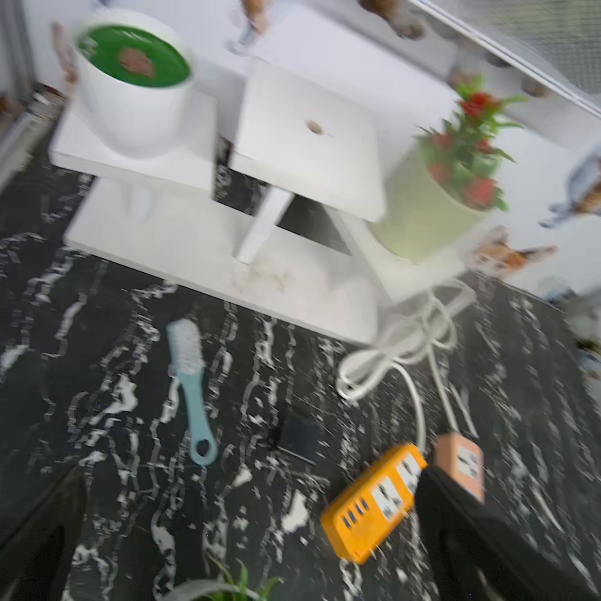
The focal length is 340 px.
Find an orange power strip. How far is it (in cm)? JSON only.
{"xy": [366, 512], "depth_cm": 38.9}
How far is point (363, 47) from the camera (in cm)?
45.8
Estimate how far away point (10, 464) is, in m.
0.320
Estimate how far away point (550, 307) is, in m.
0.775
